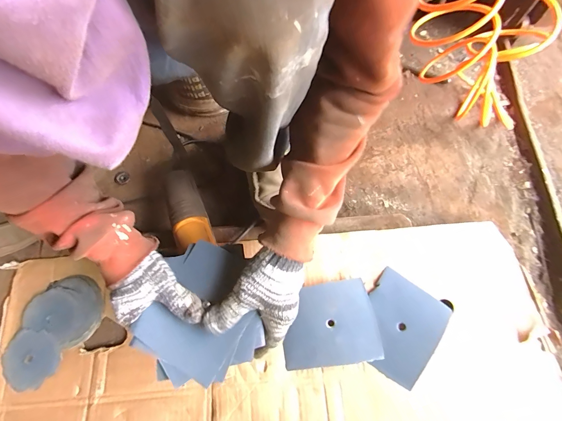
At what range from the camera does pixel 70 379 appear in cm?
41.7

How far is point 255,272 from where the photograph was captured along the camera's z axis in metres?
0.331

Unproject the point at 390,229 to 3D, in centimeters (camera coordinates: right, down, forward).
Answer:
(19.0, 3.3, 48.5)

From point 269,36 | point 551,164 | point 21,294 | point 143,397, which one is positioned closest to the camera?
point 269,36

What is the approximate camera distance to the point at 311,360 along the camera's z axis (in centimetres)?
41.1

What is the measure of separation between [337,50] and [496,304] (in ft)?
1.468

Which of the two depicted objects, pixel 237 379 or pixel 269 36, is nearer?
pixel 269 36

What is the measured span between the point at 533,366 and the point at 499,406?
3.05 inches

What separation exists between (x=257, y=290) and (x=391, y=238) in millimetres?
269

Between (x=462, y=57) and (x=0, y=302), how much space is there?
3.301ft

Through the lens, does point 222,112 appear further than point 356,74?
Yes

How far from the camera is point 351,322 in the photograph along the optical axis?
0.422 meters

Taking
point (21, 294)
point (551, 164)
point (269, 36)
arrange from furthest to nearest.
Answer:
point (551, 164), point (21, 294), point (269, 36)

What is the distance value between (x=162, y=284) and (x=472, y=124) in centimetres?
64.4

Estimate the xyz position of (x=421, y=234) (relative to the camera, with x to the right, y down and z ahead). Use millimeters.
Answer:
(240, 42, 481)

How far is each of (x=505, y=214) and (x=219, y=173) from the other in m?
0.550

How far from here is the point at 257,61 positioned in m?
0.158

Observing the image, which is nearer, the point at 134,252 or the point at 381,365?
the point at 134,252

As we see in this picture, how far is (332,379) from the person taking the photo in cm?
40.9

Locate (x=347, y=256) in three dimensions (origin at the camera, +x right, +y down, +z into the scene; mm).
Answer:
(110, 76, 466)

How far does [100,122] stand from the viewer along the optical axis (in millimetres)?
168

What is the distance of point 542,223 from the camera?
0.503 m

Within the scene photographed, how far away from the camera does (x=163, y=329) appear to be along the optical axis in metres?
0.340
